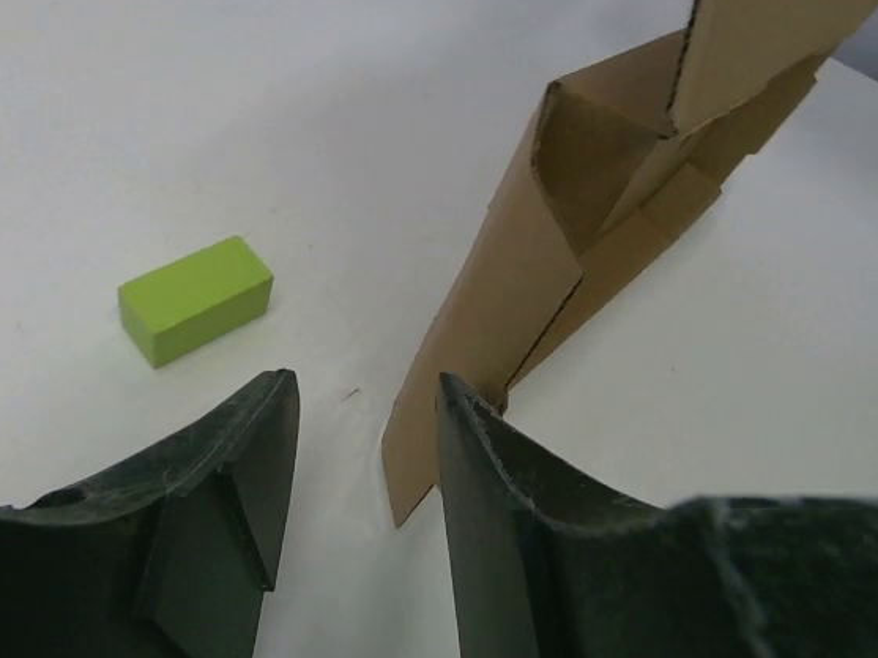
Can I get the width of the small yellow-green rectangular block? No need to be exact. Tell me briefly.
Just about 0.03 meters.

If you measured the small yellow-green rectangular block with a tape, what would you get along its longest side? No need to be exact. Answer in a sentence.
I'd put the small yellow-green rectangular block at 0.05 meters.

